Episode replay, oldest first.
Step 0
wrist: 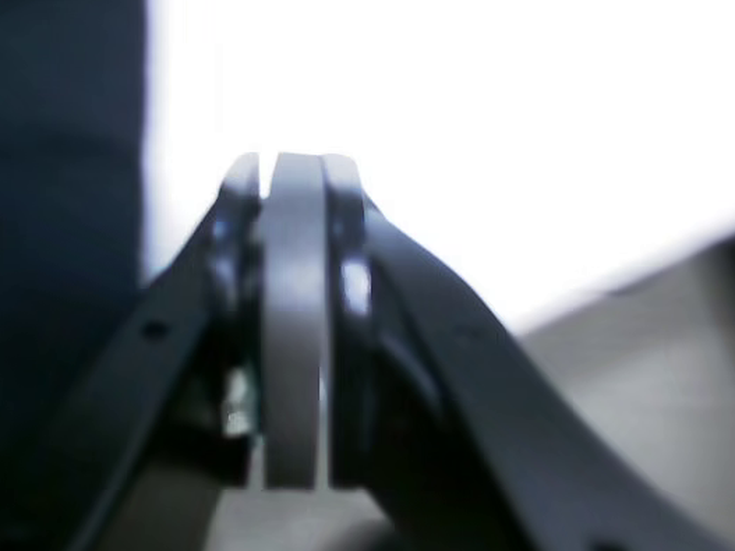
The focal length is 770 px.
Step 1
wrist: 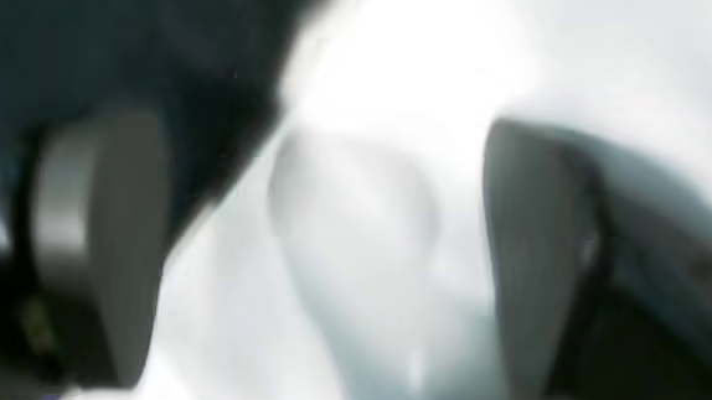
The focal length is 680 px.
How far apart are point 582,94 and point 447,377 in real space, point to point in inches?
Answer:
2.3 in
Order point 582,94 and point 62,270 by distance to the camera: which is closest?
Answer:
point 62,270
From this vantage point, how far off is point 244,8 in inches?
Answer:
4.9 in
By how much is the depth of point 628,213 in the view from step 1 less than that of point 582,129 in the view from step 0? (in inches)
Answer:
4.1 in
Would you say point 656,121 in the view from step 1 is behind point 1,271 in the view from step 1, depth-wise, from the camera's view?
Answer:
yes
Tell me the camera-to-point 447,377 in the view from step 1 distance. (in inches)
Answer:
5.2 in
